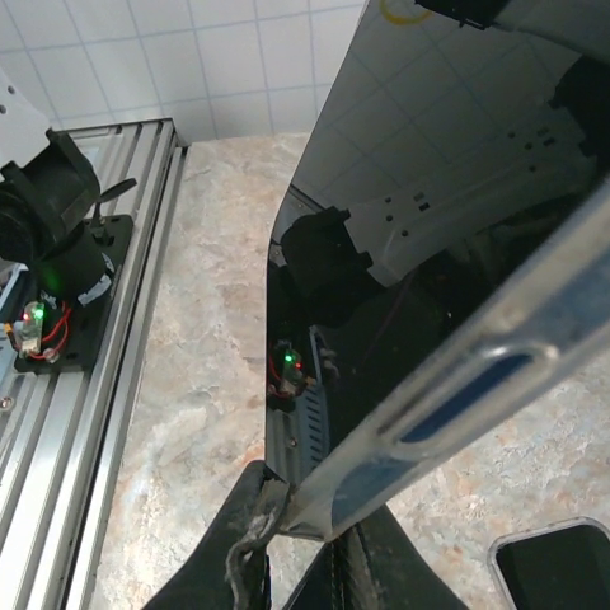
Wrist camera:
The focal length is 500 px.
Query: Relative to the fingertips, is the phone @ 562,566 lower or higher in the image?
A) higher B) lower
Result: B)
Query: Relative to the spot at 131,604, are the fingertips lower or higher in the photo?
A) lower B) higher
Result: B)
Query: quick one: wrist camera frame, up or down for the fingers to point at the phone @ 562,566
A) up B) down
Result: B)
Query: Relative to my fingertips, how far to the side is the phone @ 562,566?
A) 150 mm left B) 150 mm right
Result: B)
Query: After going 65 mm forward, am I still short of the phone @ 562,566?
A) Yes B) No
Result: A)
